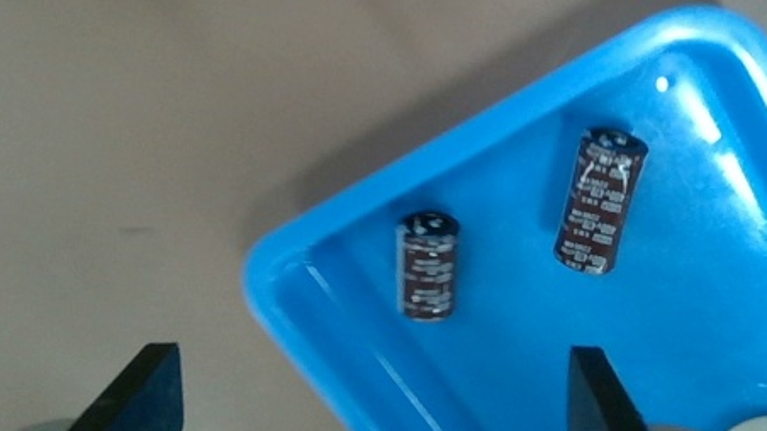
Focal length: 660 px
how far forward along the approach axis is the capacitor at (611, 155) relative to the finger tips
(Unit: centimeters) 12.3 cm ahead.
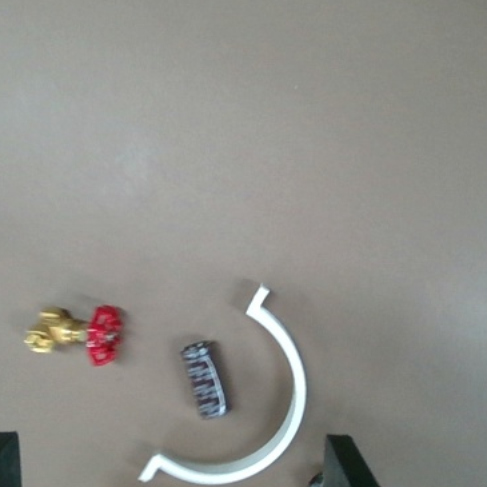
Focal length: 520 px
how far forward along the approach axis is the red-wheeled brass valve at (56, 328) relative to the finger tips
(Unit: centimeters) 27.5 cm ahead.
